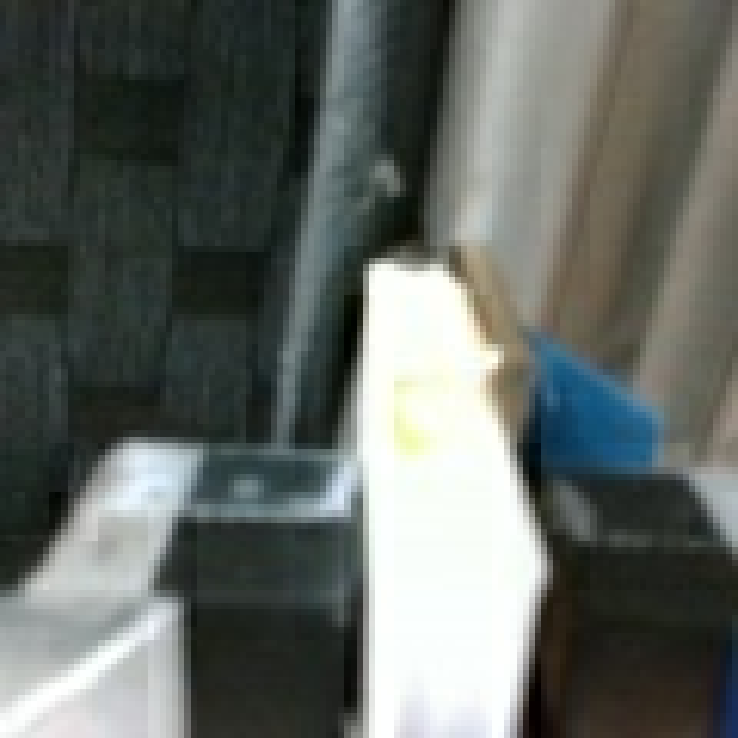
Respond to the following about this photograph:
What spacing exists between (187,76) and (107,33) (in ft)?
0.090

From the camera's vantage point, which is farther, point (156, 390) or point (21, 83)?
point (156, 390)

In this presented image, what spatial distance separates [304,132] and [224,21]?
0.045 metres

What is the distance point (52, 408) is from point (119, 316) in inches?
1.92

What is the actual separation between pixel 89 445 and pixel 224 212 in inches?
4.57

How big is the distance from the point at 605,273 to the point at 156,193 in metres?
0.212

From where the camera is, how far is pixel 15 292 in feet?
1.125

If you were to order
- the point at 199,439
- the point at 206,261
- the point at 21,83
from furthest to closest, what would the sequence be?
the point at 199,439
the point at 206,261
the point at 21,83

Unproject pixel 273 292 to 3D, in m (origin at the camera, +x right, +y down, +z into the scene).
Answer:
(-0.050, -0.043, 0.373)

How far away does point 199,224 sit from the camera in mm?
349

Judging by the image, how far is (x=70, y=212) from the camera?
0.334 meters

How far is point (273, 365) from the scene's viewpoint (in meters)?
0.393

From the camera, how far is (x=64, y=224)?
0.335 metres

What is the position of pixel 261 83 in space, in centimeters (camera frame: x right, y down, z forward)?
(-4.8, -11.0, 32.8)

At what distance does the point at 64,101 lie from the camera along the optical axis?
314 mm

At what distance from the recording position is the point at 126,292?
0.356m

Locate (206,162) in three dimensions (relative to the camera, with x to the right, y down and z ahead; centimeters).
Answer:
(-6.9, -8.5, 33.7)

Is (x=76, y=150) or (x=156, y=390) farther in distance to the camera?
(x=156, y=390)

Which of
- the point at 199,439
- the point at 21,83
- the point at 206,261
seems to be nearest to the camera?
the point at 21,83

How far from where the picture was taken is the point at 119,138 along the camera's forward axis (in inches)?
12.81

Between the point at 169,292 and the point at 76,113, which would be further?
the point at 169,292

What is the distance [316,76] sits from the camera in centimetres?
33.2

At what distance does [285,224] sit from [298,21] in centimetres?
7.2
